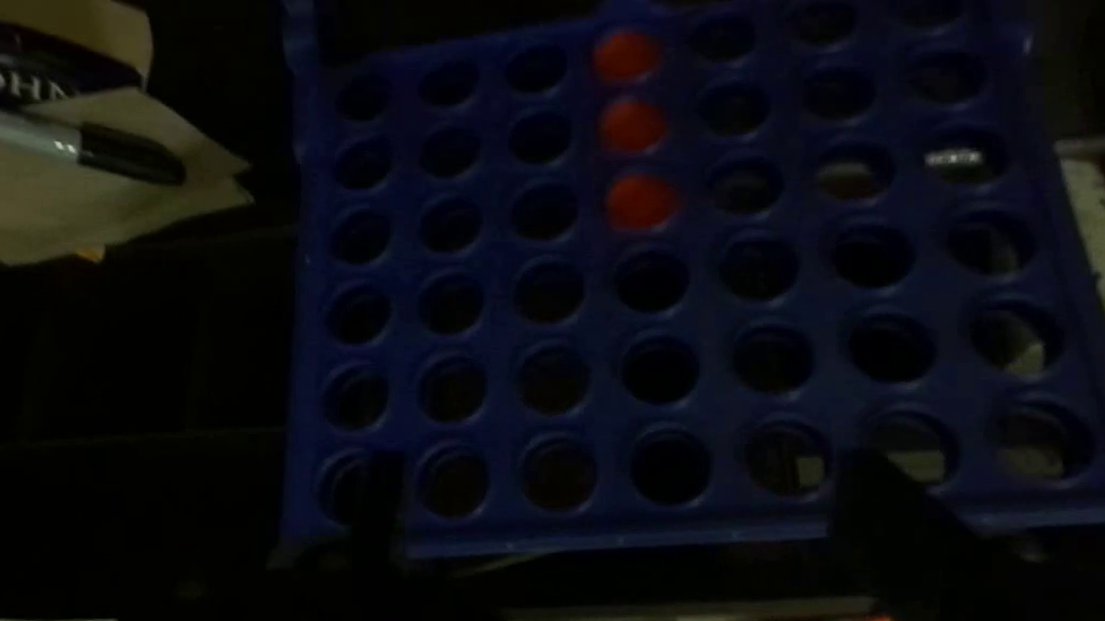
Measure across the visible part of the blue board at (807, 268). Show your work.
Actual size ≈ 25.6 cm
Edge pixels: (297, 275), (1087, 265)
Size in pixels = √((1087 − 297)² + (275 − 265)²) = 790 px
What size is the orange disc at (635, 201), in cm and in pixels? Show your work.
Actual size ≈ 2.5 cm
Edge pixels: (606, 201), (679, 201)
Size in pixels = 679 − 606 = 73 px
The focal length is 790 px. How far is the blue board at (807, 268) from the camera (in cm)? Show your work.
Depth = focal length × actual size ÷ size in pixels = 790 × 25.6 ÷ 790 = 25.6 cm
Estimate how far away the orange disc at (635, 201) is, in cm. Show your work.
Depth = focal length × actual size ÷ size in pixels = 790 × 2.5 ÷ 73 = 27.1 cm
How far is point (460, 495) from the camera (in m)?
0.264
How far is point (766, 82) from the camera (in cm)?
27.8
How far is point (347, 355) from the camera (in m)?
0.280
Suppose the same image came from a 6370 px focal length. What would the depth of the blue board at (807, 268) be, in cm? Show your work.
Depth = focal length × actual size ÷ size in pixels = 6370 × 25.6 ÷ 790 = 206.4 cm
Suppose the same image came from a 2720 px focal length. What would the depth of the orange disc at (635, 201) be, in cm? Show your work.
Depth = focal length × actual size ÷ size in pixels = 2720 × 2.5 ÷ 73 = 93.2 cm
